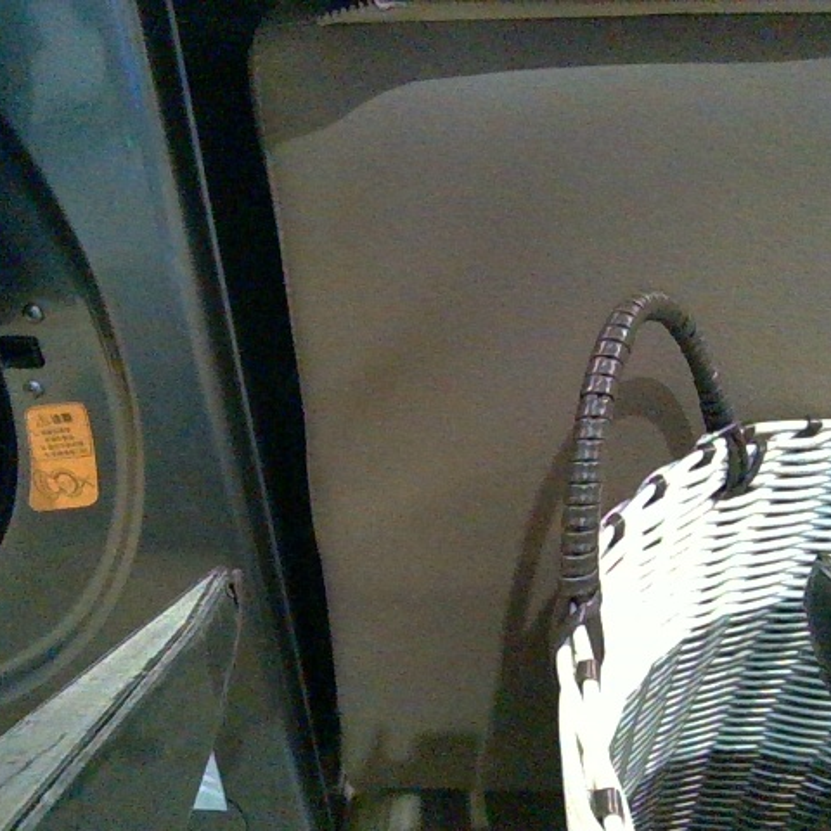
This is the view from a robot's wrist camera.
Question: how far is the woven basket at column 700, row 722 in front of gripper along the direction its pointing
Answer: The fingertips would draw level with the woven basket at column 700, row 722 after a forward move of 7.4 inches.

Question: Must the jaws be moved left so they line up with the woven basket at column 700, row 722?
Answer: no

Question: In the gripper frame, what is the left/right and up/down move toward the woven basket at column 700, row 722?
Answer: In gripper coordinates, pointing the fingers straight at the woven basket at column 700, row 722 calls for a shift of 5.5 inches right and 11.3 inches down.

